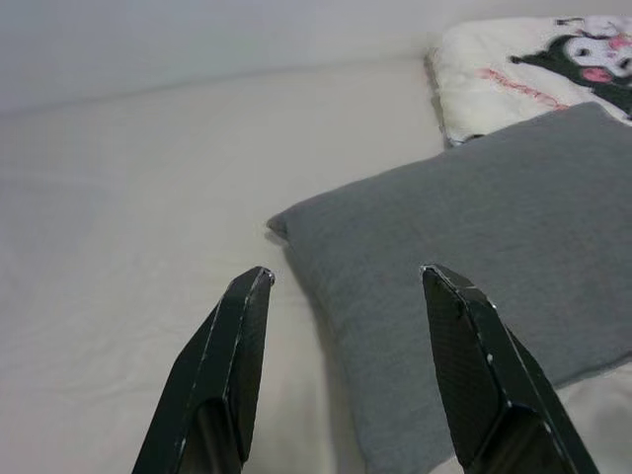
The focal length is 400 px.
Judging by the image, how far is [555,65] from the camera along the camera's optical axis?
661 millimetres

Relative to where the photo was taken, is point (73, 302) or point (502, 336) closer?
point (502, 336)

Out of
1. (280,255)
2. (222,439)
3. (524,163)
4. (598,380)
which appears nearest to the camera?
(222,439)

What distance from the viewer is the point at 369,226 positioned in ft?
1.102

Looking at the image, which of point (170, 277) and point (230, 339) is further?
point (170, 277)

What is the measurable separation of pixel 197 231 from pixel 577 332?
0.411m

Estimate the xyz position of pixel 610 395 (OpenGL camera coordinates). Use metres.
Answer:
(0.212, -0.116, -0.294)

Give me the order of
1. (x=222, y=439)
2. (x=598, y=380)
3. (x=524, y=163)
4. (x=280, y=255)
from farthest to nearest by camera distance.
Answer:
(x=280, y=255)
(x=524, y=163)
(x=598, y=380)
(x=222, y=439)

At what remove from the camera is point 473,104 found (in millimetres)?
590

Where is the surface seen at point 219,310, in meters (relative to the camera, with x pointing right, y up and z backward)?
(-0.020, -0.015, -0.083)

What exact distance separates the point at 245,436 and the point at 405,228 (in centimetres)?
26.1

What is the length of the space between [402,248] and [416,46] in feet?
2.075

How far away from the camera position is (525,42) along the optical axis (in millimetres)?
697

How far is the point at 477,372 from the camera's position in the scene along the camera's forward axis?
0.076 m

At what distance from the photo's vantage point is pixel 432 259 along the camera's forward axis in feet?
0.974

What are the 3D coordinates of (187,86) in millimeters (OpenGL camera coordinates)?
(-261, 297, -803)

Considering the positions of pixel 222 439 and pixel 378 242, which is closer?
pixel 222 439

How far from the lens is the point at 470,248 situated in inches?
11.77

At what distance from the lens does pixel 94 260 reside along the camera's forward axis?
50.6cm

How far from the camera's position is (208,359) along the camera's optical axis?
7.2cm

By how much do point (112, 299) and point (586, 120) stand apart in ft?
1.802

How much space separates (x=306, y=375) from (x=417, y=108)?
48.3 cm

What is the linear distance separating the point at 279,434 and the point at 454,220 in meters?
0.226
